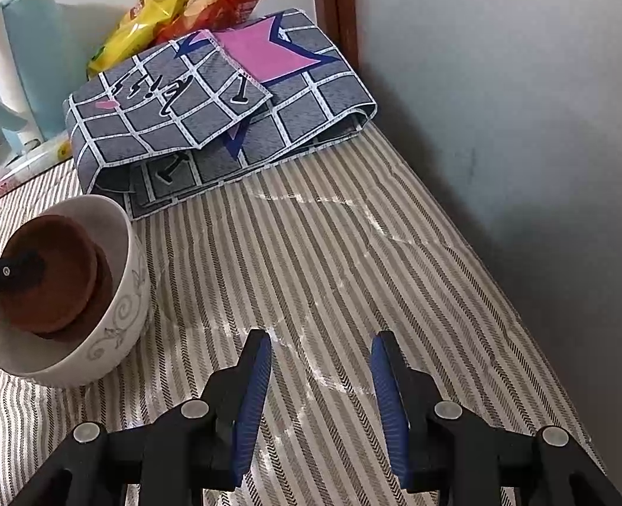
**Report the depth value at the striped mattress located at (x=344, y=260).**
The picture puts the striped mattress located at (x=344, y=260) at a depth of 22.7 centimeters.

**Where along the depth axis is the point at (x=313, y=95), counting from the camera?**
From the lens, the point at (x=313, y=95) is about 27.9 centimeters away.

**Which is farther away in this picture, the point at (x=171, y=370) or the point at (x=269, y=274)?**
Of the two, the point at (x=171, y=370) and the point at (x=269, y=274), the farther is the point at (x=269, y=274).

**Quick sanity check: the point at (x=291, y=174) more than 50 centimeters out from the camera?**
No

